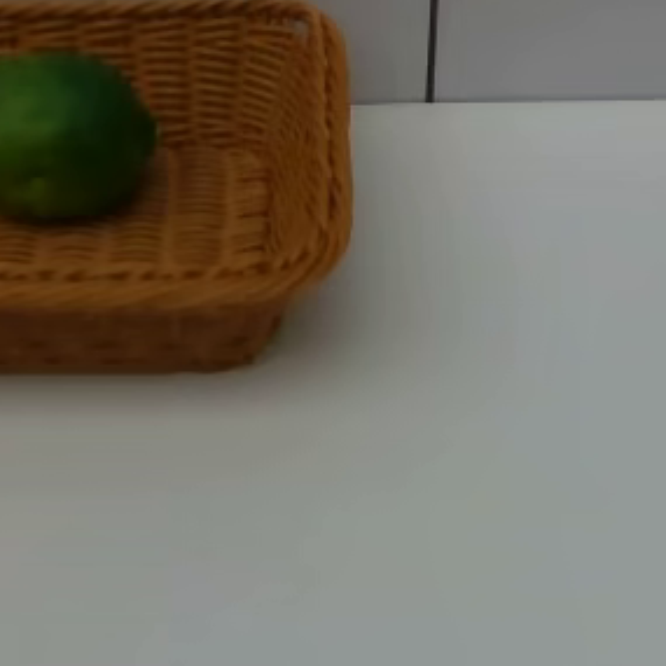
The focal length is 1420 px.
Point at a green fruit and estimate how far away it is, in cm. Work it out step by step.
Pixel: (45, 136)
Opposite edges: (44, 52), (44, 220)
Apparent size = 220 − 52 = 168 px
True size ≈ 6.8 cm
Depth = focal length × true size / apparent size = 1420 × 6.8 / 168 = 57.5 cm
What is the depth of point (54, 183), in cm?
58.9
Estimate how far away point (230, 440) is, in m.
0.536
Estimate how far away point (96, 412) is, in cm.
54.6
